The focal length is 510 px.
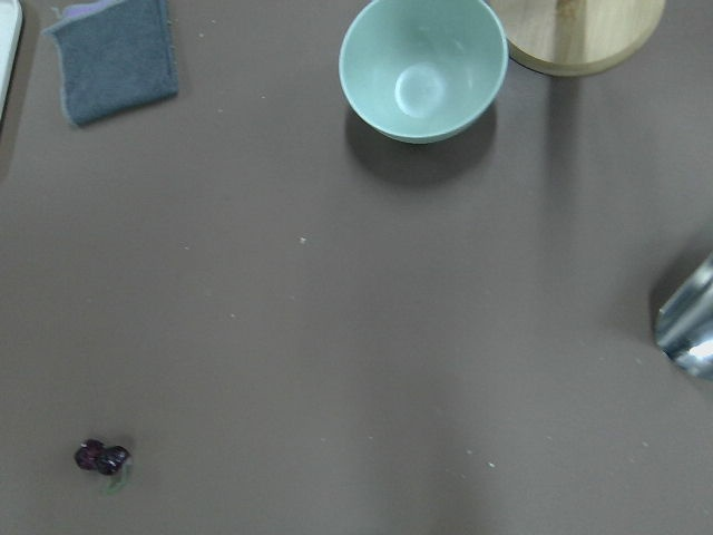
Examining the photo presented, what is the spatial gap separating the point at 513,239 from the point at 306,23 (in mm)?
287

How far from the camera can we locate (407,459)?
43.0 centimetres

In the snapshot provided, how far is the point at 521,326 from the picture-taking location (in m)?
0.427

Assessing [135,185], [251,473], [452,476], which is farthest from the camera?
[135,185]

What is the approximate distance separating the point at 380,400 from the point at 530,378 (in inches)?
4.95

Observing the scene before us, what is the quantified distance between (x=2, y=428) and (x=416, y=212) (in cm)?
45.7

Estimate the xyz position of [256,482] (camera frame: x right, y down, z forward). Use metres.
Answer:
(-0.089, 0.190, 0.452)

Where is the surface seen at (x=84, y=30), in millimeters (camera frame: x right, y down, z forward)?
(-288, -248, 541)

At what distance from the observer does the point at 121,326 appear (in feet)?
1.633

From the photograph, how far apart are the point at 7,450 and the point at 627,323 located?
0.584m

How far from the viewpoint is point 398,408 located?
0.437 m

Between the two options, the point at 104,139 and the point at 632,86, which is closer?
the point at 632,86

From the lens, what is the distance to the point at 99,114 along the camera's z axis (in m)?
0.526

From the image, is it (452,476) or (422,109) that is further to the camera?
(422,109)

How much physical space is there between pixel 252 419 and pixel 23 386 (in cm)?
24.3

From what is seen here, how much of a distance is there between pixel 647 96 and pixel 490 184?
14.8 centimetres

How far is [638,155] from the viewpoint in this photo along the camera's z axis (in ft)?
1.405

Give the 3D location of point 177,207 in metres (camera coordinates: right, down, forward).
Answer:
(-0.176, -0.057, 0.503)

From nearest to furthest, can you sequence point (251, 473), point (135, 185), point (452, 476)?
point (452, 476) → point (251, 473) → point (135, 185)

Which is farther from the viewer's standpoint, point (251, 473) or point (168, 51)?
point (168, 51)

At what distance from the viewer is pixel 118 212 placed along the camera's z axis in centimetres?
51.5

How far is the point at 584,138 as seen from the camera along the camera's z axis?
0.439m

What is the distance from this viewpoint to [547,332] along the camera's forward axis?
16.64 inches
